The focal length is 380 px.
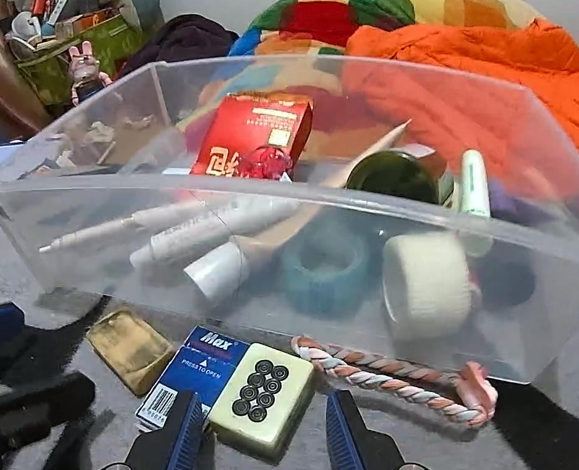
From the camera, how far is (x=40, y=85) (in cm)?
148.5

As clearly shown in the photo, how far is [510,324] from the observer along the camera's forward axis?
10.6cm

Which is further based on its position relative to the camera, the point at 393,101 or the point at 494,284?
the point at 393,101

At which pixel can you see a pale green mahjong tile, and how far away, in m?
(261, 392), 0.116 m

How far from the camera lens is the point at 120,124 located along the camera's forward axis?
0.747 ft

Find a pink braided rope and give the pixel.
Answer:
[397, 384]

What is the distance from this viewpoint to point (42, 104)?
1.56 meters

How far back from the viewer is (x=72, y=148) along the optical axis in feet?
0.62

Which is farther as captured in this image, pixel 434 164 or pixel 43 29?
pixel 43 29

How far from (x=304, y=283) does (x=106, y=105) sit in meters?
0.18

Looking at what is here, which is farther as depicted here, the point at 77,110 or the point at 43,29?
the point at 43,29

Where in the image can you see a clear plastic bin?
(575, 324)

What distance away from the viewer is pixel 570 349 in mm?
136

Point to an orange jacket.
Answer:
(544, 66)

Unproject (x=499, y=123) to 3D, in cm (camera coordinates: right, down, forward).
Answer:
(13.0, -7.6, 20.5)

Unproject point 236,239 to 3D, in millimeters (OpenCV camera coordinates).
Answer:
(-16, 1, 118)

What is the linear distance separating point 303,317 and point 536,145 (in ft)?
0.50

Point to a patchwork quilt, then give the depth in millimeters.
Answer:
(391, 0), 691 millimeters

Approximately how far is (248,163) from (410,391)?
145mm

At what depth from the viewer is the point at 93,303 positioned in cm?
17.4

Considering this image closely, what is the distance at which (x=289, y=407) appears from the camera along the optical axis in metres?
0.11

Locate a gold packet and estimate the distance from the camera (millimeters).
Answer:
(129, 346), 140 millimeters

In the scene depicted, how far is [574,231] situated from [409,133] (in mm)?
134
